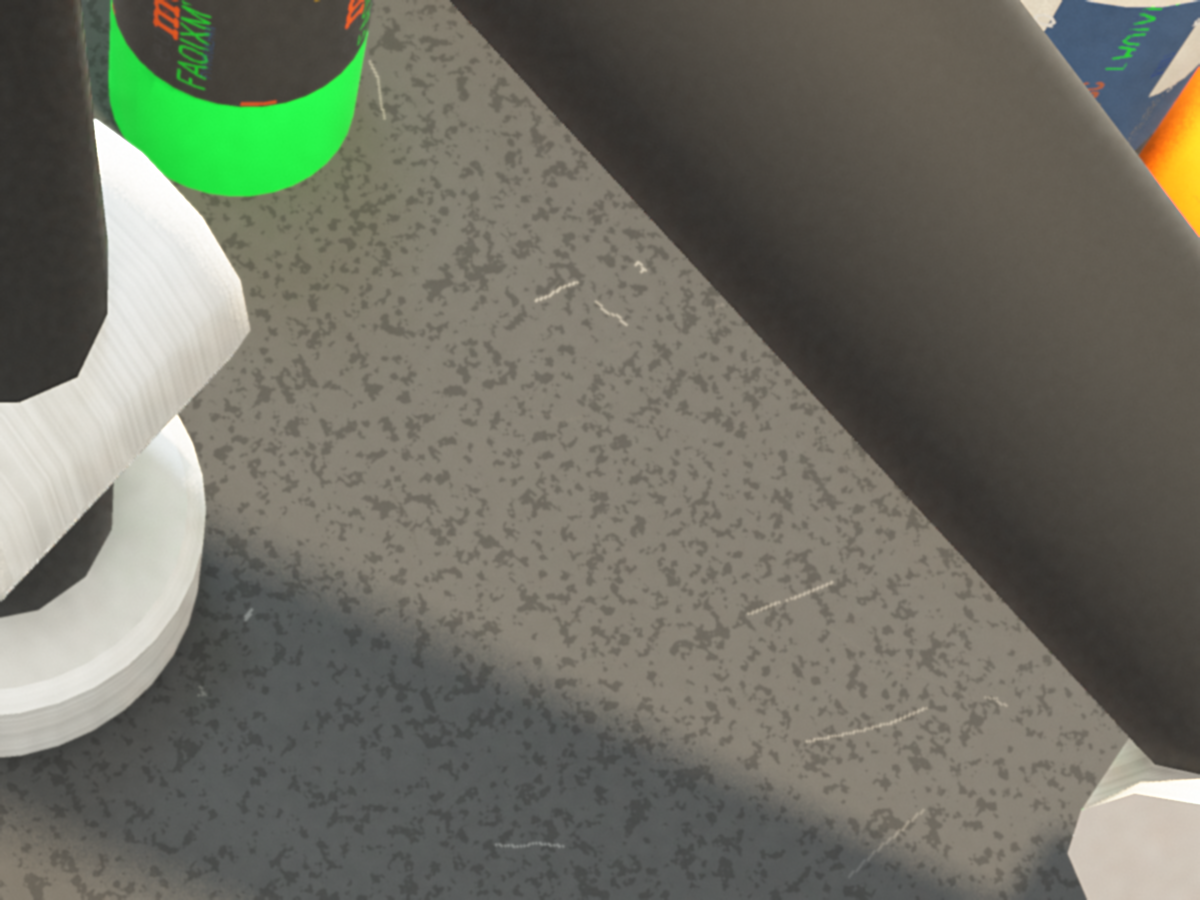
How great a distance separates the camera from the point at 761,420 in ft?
2.110

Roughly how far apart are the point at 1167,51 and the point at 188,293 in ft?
0.667

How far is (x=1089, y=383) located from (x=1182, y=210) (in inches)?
12.13

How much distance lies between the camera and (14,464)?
471mm

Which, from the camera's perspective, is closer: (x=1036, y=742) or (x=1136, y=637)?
(x=1136, y=637)

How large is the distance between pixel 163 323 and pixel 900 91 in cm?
20.9

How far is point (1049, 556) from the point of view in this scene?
362 millimetres

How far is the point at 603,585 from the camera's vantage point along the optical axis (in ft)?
2.025

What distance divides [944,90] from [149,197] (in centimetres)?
20.8

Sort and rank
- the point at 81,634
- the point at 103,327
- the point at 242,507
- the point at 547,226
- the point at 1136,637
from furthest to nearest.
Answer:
the point at 547,226
the point at 242,507
the point at 81,634
the point at 103,327
the point at 1136,637

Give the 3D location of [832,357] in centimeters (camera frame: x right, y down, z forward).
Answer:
(3.0, -1.2, 34.1)

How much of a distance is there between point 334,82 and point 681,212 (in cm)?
30.2

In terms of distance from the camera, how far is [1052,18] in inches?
20.67

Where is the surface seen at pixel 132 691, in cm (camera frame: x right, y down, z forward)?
(-10.1, 5.2, 57.4)

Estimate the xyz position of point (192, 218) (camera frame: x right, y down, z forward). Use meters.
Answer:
(-0.075, -0.043, 0.491)

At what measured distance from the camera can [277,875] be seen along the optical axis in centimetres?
57.4

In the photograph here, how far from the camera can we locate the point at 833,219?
0.323 meters

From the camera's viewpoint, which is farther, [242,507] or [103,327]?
[242,507]

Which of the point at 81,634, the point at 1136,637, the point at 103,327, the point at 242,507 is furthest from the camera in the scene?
the point at 242,507

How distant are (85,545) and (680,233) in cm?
24.2

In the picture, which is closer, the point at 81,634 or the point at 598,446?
the point at 81,634

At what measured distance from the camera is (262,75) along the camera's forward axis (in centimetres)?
59.7

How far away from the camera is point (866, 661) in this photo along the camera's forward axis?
2.037 feet
